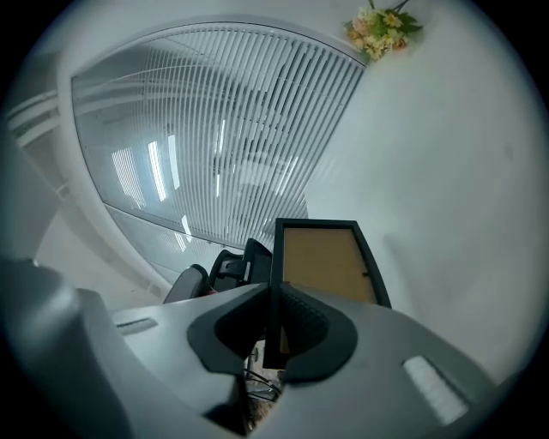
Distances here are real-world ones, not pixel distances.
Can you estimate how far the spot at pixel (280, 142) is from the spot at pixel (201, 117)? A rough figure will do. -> 33 cm
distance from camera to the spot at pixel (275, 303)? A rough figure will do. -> 10 cm
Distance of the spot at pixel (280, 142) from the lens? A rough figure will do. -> 44 cm
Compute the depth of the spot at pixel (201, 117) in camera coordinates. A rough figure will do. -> 38 cm
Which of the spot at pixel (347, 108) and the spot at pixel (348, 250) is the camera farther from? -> The spot at pixel (347, 108)
